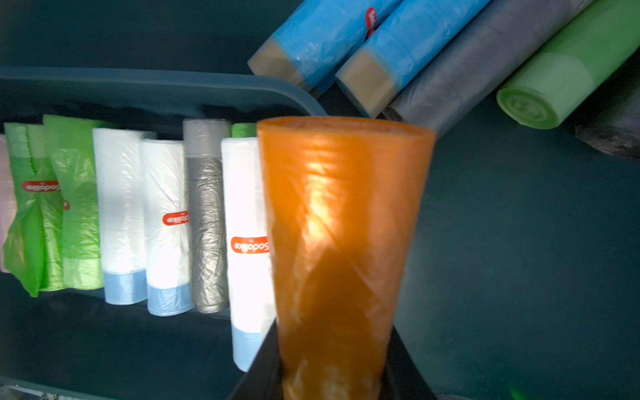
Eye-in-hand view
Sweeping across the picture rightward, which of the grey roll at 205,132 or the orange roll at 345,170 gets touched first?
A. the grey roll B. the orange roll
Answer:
A. the grey roll
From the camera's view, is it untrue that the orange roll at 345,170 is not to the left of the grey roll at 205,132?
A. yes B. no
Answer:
B. no
